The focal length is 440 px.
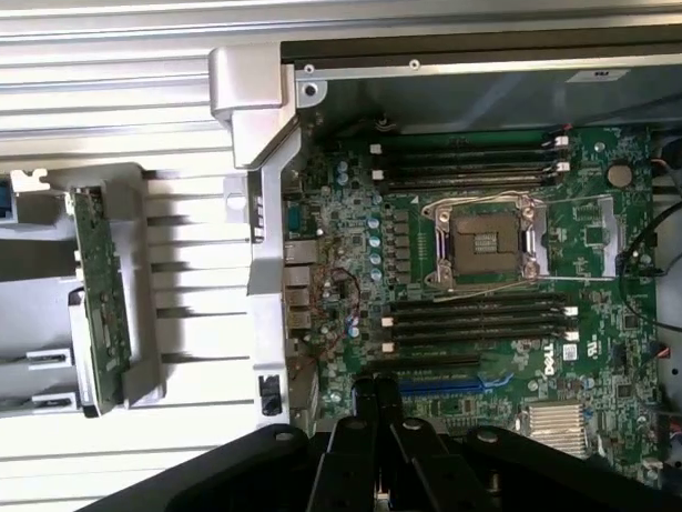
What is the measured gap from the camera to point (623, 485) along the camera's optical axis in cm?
8.1

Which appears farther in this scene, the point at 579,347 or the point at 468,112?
the point at 579,347

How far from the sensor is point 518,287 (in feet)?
1.177

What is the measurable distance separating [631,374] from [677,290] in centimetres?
8.0

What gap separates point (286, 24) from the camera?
370 millimetres

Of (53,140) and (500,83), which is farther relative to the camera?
(53,140)

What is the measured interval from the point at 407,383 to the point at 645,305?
211 mm

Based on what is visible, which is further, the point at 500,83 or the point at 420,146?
the point at 420,146

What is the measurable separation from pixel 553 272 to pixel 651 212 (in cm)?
9.5

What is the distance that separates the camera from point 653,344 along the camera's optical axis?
0.358 meters

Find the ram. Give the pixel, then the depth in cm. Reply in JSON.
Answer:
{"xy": [102, 292], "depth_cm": 31.7}

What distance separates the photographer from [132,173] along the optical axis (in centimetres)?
37.1

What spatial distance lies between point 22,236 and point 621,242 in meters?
0.466

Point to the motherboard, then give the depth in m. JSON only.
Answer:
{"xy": [354, 248], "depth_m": 0.360}

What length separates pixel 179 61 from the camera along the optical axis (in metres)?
0.373

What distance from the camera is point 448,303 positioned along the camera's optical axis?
1.175 feet

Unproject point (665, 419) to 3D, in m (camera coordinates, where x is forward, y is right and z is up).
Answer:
(0.363, 0.276, -0.138)

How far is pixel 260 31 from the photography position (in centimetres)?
37.0

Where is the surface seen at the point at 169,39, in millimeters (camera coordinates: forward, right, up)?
(373, -147, 185)
